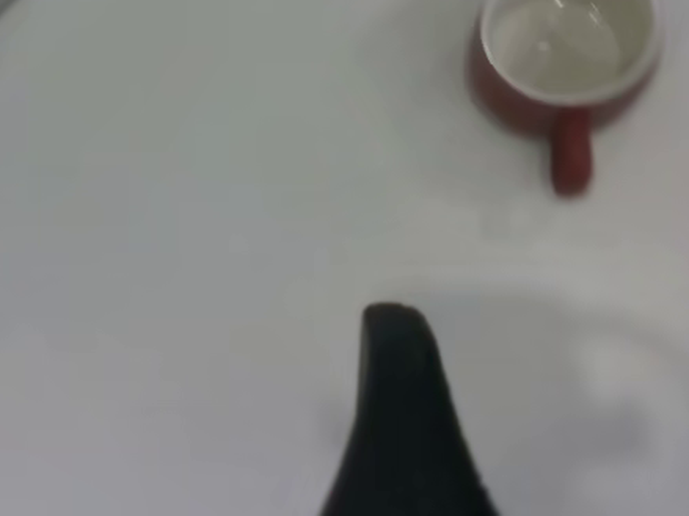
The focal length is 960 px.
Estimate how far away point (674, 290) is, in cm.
51.6
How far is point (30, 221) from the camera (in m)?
0.610
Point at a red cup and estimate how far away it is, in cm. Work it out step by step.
Pixel: (565, 52)
Opposite edges: (481, 17), (630, 101)
Span in the image = √((630 - 481)² + (101 - 17)²) = 171 px
Physical span ≈ 8.4 cm
Depth = focal length × physical span / span in the image = 960 × 8.4 / 171 = 47.2 cm
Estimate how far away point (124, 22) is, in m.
0.618
